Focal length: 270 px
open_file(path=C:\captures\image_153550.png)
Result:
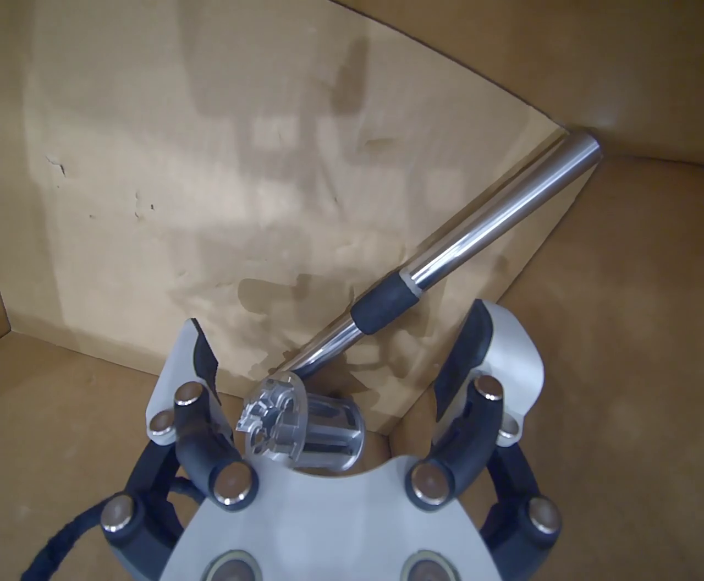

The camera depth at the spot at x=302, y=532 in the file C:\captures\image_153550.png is 0.059 m.
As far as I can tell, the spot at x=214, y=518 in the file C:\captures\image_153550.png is 0.061 m from the camera.
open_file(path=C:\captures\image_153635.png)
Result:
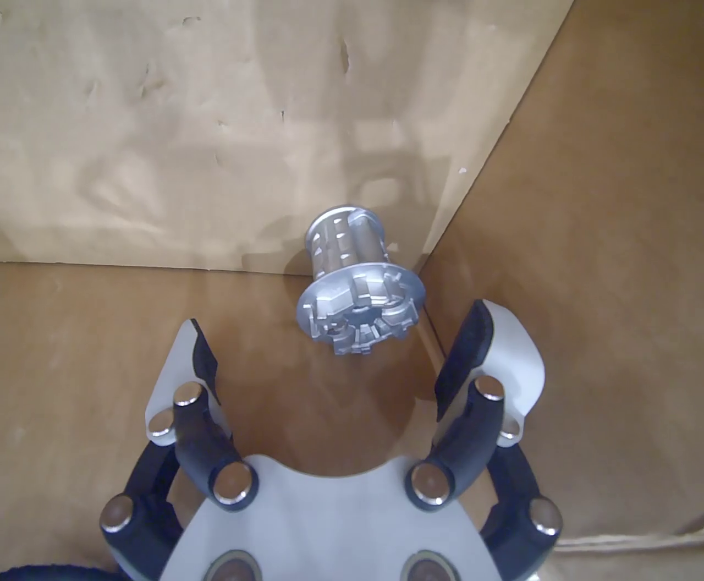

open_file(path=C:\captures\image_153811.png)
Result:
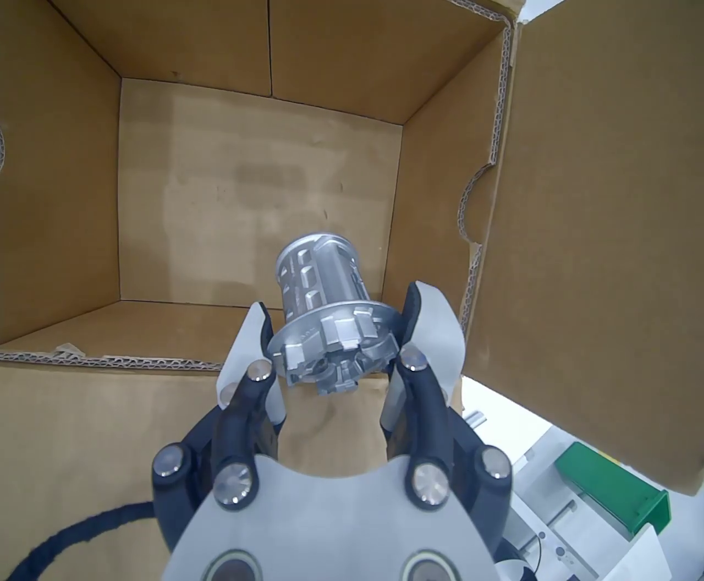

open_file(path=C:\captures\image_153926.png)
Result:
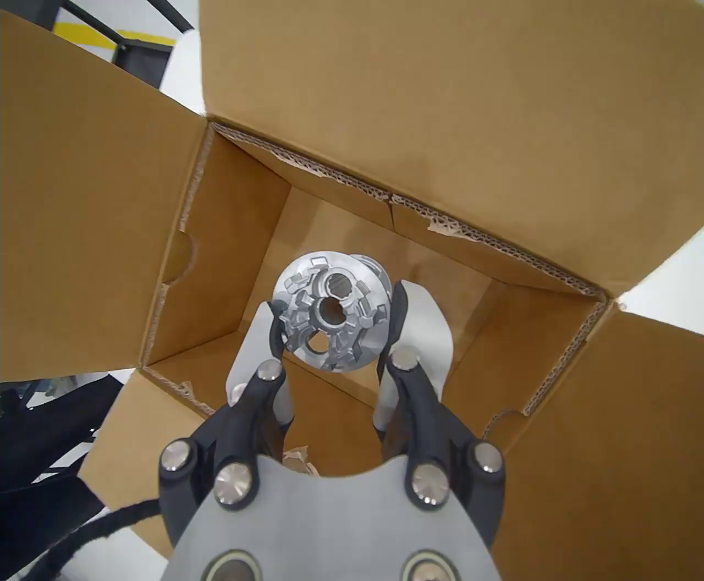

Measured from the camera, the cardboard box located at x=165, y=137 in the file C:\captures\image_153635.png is 0.103 m away.
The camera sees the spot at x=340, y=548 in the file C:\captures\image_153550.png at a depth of 0.058 m.
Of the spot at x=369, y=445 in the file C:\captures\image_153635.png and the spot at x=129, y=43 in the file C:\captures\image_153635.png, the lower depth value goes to the spot at x=129, y=43 in the file C:\captures\image_153635.png.
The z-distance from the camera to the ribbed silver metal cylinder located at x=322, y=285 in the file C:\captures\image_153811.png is 0.117 m.
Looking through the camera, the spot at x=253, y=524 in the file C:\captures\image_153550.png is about 0.060 m away.
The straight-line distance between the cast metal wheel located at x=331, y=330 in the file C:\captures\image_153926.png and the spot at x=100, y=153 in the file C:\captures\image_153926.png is 0.188 m.
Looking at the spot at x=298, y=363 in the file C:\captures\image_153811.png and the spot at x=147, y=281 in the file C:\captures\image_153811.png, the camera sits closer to the spot at x=298, y=363 in the file C:\captures\image_153811.png.
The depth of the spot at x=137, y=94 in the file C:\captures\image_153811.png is 0.238 m.
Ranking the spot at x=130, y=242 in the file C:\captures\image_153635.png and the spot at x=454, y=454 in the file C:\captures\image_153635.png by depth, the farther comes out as the spot at x=130, y=242 in the file C:\captures\image_153635.png.
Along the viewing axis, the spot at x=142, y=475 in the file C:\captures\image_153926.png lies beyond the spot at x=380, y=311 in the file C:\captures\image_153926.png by 0.110 m.
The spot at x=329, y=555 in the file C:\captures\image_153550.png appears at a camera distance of 0.057 m.
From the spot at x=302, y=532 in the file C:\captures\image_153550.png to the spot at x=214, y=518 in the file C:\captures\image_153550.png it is 0.021 m.
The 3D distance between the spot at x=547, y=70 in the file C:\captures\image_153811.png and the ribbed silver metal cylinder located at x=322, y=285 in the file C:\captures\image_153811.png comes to 0.188 m.
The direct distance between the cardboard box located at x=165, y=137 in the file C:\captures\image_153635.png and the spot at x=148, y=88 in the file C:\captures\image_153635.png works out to 0.018 m.
